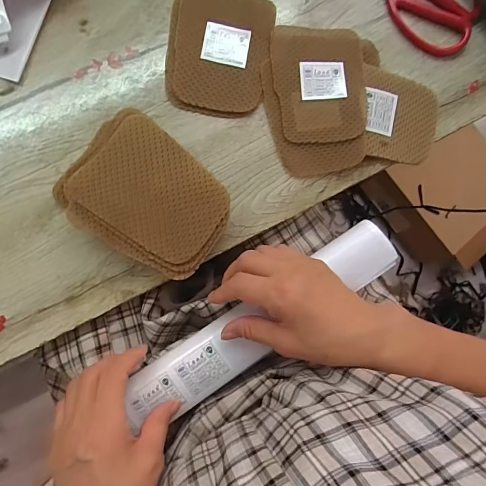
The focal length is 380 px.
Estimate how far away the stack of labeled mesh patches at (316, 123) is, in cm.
38.1
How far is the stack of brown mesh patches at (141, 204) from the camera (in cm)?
34.9
